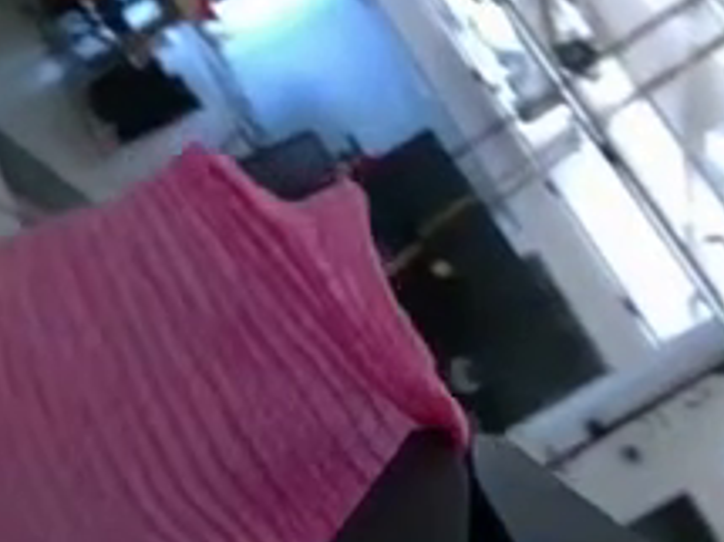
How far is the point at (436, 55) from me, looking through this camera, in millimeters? 4867mm
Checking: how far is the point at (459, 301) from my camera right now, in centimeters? 300.3cm
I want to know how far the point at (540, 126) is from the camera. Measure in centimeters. 473.2cm
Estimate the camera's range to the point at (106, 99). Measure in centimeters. 520.2cm
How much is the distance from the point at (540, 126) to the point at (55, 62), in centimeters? 232.8cm
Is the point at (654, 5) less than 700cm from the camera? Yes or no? yes
